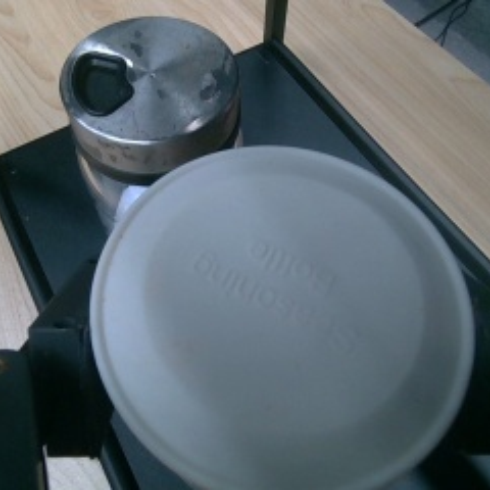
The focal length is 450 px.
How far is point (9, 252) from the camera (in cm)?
24.4
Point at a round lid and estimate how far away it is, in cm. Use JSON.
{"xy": [150, 76], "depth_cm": 13.2}
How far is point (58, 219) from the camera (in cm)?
23.7
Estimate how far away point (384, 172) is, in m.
0.248
